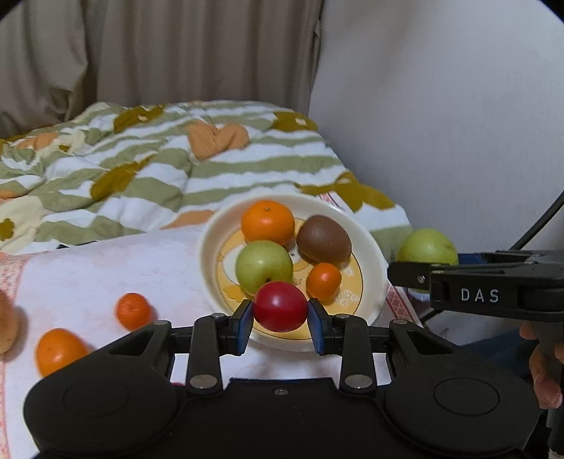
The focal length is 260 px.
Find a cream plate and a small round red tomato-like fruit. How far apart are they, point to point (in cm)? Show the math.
Cream plate: pixel (361, 295), depth ≈ 27.8 cm
Small round red tomato-like fruit: pixel (281, 305), depth ≈ 13.8 cm
Offset across the image ≈ 9.1 cm
Depth offset = 27.8 − 13.8 = 14.0 cm
Distance = √(offset across the image² + depth offset²) = √(9.1² + 14.0²) = 16.7 cm
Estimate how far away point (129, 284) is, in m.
0.248
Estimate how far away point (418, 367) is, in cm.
6.3
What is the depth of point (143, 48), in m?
0.854
